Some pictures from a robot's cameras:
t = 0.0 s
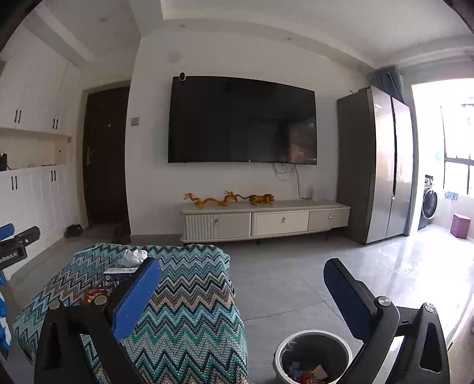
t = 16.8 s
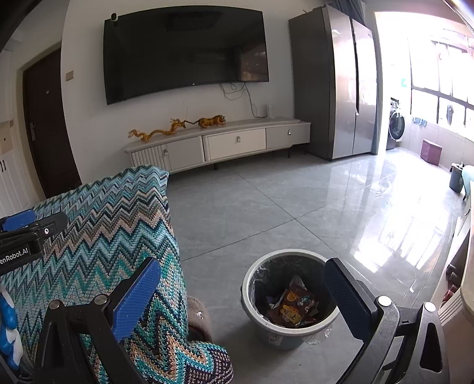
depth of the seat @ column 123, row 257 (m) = 0.24
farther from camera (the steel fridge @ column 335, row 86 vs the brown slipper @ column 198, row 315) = steel fridge
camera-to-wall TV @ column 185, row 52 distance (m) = 1.36
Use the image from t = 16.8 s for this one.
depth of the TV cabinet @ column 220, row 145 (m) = 1.66
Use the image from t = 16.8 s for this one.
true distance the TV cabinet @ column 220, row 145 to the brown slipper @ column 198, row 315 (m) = 1.40
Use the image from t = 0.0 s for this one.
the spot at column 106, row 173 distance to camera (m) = 2.24
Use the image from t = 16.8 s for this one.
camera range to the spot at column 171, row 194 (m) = 1.47
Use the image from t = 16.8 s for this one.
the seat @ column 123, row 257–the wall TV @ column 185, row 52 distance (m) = 1.80
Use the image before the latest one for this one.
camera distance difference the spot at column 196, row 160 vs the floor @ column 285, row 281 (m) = 0.56
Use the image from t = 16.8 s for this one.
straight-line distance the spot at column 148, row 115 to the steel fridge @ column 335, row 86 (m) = 1.77
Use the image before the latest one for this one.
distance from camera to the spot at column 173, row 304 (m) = 0.40
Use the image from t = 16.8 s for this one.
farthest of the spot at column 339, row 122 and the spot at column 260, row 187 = spot at column 339, row 122
